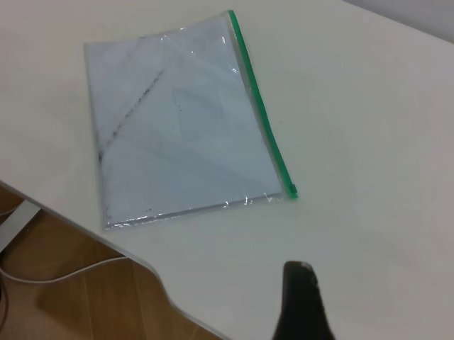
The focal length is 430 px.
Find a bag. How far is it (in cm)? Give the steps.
Pixel: (177, 127)
Edges: (94, 131), (263, 104)
Apparent size = √((263 − 94)² + (131 − 104)²) = 171 px
Actual size ≈ 23.8 cm
Depth = focal length × actual size / apparent size = 430 × 23.8 / 171 = 59.8 cm
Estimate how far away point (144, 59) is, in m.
0.655
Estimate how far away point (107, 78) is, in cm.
62.9
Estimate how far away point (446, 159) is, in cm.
59.1
